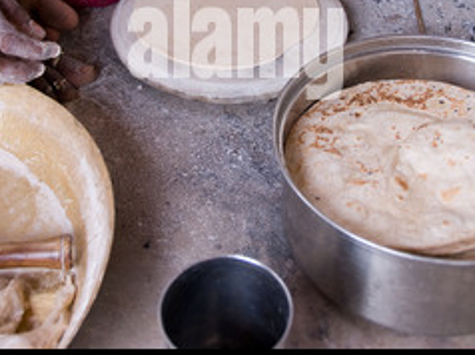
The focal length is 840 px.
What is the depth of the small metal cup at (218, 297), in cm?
61.8
